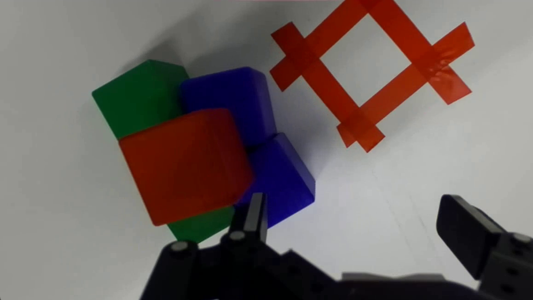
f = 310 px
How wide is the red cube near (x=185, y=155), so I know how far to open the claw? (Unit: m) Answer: Around 0.062 meters.
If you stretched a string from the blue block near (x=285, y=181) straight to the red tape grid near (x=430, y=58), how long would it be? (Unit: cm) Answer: Around 13.9 centimeters.
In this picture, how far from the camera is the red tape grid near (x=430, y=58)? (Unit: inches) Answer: Around 9.0 inches.
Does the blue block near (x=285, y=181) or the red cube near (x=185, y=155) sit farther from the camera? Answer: The blue block.
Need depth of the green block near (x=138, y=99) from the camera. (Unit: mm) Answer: Around 205 millimeters.
